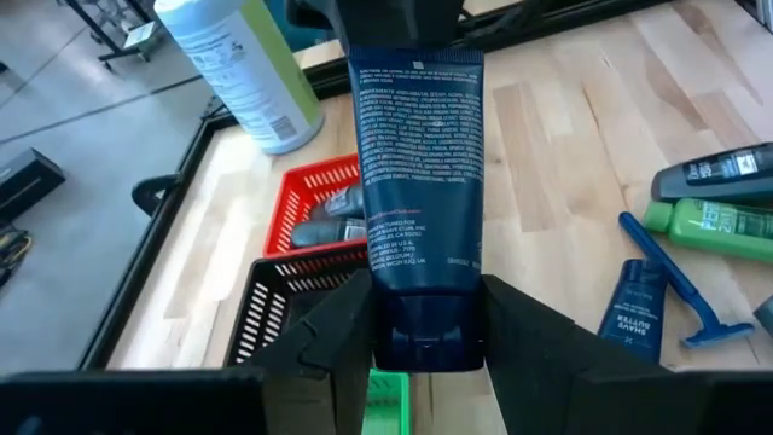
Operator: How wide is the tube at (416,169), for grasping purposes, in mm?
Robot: around 32 mm
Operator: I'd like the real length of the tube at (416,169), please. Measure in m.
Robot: around 0.089 m
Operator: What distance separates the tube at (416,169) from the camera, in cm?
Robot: around 10.8 cm
